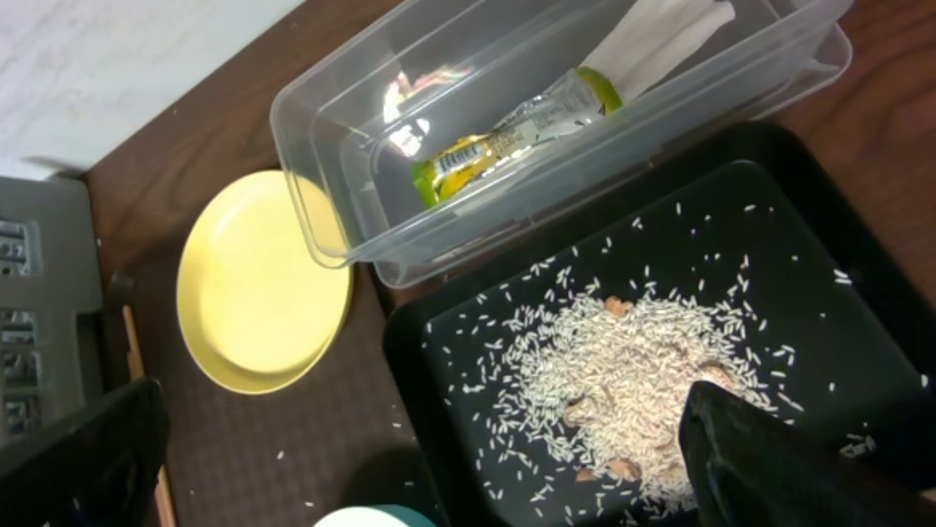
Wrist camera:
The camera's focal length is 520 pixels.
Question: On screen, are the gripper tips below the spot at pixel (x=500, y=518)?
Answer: No.

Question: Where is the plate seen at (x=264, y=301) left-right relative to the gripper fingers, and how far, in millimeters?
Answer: 134mm to the left, more or less.

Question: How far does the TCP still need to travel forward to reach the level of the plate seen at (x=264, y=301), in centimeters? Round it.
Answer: Approximately 31cm.

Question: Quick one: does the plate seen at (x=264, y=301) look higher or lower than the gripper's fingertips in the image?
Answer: The plate seen at (x=264, y=301) is higher in the image.

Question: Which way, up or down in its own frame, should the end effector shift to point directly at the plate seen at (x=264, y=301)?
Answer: Move the gripper down.

